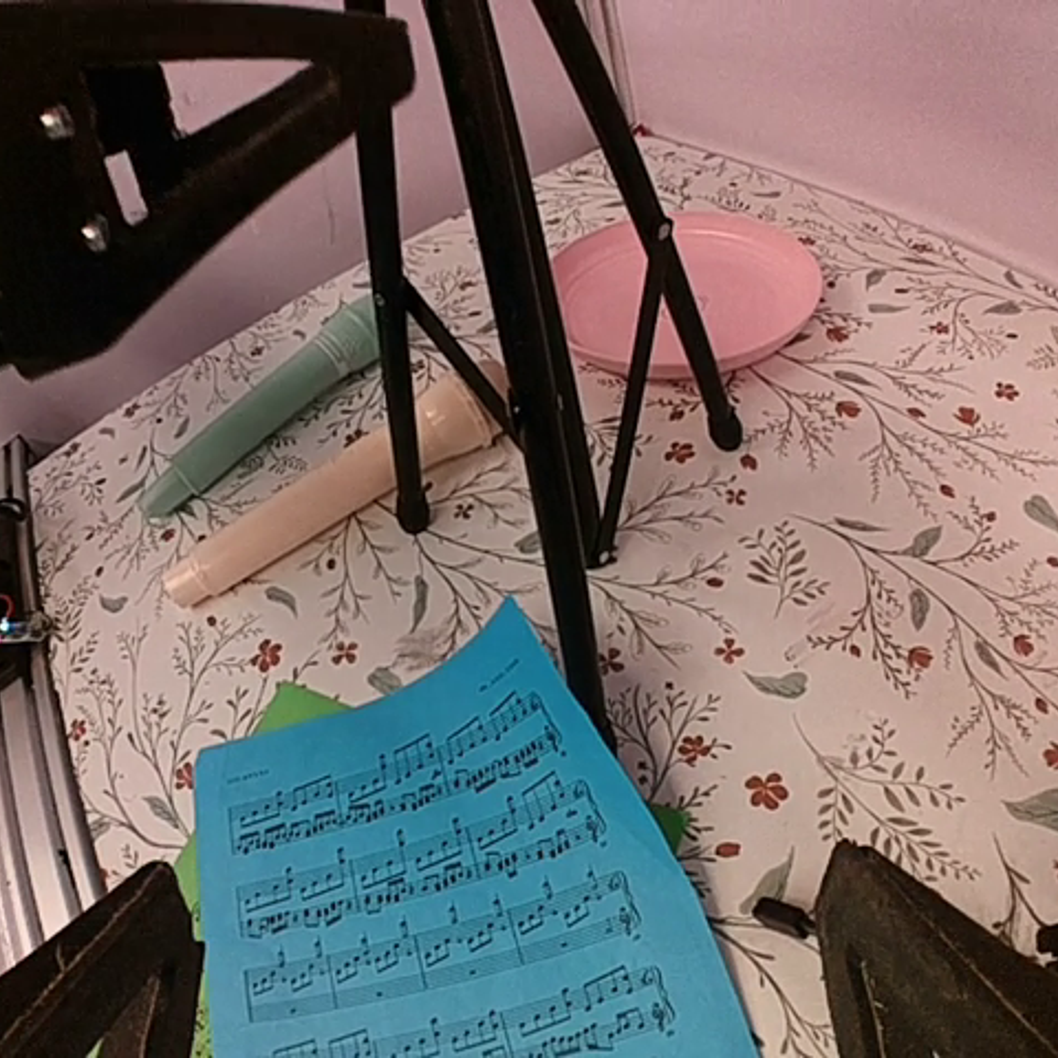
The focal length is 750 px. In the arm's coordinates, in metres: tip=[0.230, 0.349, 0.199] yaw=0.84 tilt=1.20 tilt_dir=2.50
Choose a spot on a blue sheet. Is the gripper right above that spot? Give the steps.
Blue sheet: pixel (439, 876)
Spot straight below the gripper: (628, 1018)
Offset right in the picture ≈ -0.072 m
Offset up in the picture ≈ 0.063 m
Picture right, in the arm's axes = (cos(yaw), sin(yaw)) = (cos(0.84), sin(0.84)) = (0.667, 0.745)
Picture up, in the arm's axes = (-sin(yaw), cos(yaw)) = (-0.745, 0.667)
Move = offset right · picture right + offset up · picture up = -0.072 · (0.667, 0.745) + 0.063 · (-0.745, 0.667) = (-0.095, -0.012) m
Target = tip + move = (0.230, 0.349) + (-0.095, -0.012) = (0.135, 0.337) m
Distance to move = √((-0.095)² + (-0.012)²) = 0.096 m
Lined up (within 0.02 m)? 0.096 ≥ 0.02, so no
